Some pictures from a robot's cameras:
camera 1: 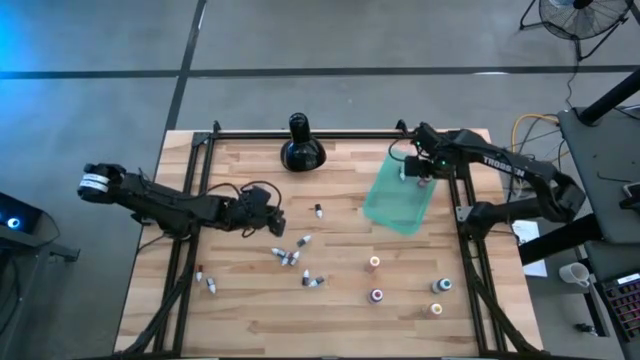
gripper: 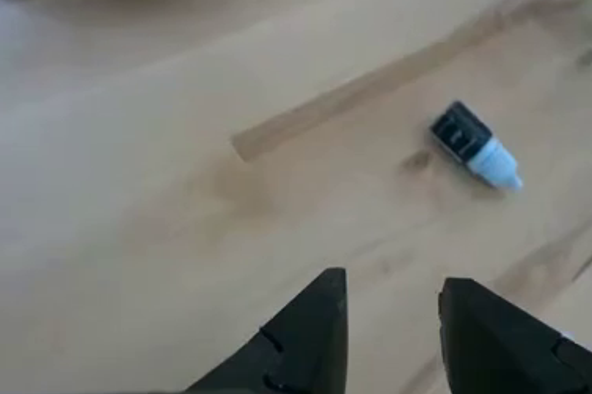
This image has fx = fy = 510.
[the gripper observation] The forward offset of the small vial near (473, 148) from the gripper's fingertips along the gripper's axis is 12.2 cm.
